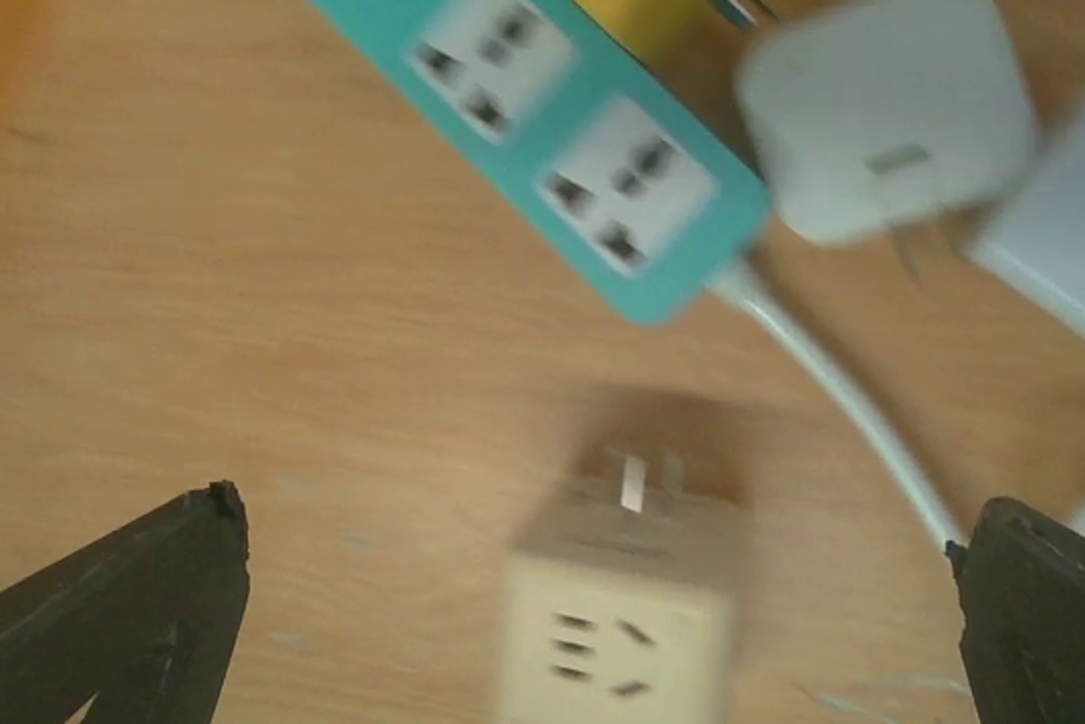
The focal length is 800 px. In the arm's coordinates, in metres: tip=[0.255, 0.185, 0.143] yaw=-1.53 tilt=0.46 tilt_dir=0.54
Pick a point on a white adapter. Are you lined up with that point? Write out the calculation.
White adapter: at (624, 585)
Going straight down, the gripper lands at: (713, 353)
Gap right in the picture ≈ -0.013 m
Gap up in the picture ≈ -0.044 m
Picture right, in the arm's axes = (cos(yaw), sin(yaw)) = (cos(-1.53), sin(-1.53)) = (0.041, -0.999)
Picture up, in the arm's axes = (-sin(yaw), cos(yaw)) = (0.999, 0.041)
Move = gap right × picture right + gap up × picture up = -0.013 × (0.041, -0.999) + (-0.044) × (0.999, 0.041) = (-0.044, 0.011) m
Target = tip + move = (0.255, 0.185) + (-0.044, 0.011) = (0.211, 0.196) m
Length of the move = √((-0.044)² + 0.011²) = 0.045 m
Lined up (within 0.02 m)? 0.045 ≥ 0.02, so no
